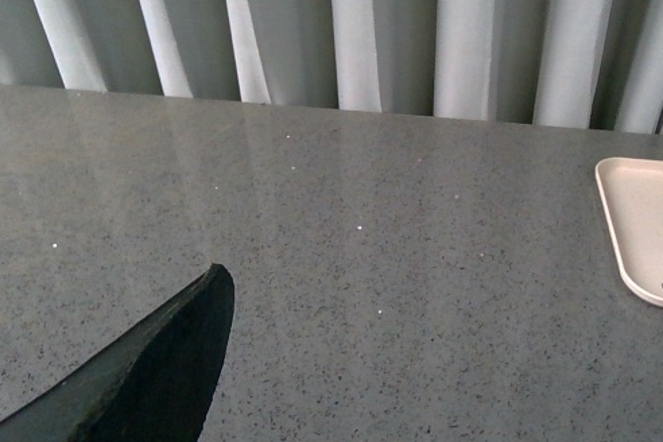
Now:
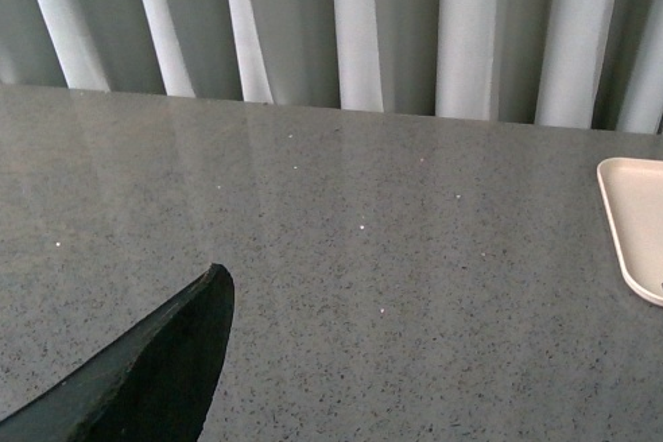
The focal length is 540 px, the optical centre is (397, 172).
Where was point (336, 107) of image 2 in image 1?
[334, 107]
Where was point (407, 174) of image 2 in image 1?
[405, 174]
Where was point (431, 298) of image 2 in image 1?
[429, 299]
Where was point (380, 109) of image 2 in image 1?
[378, 109]
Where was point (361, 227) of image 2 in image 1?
[359, 227]
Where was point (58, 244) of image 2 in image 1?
[55, 245]
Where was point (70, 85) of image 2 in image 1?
[67, 86]
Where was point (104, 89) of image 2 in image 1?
[101, 90]
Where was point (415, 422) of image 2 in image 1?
[413, 423]
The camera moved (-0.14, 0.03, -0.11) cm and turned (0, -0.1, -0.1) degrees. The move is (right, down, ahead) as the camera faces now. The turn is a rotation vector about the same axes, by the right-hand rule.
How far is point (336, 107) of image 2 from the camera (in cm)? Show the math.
Same point in image 1: (334, 107)
Lens distortion: small
With the camera's turn undone = (334, 107) rotated by (0, 0.1, 0.1) degrees = (335, 107)
Disparity in x = 335 − 336 = -1 px, too small to triangulate
Depth by eye ≈ 75.3 cm
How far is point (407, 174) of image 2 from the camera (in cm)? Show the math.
Same point in image 1: (405, 174)
Lens distortion: small
With the camera's turn undone = (405, 174) rotated by (0, 0.1, 0.1) degrees = (406, 174)
Disparity in x = 406 − 407 = -1 px, too small to triangulate
Depth by eye ≈ 58.5 cm
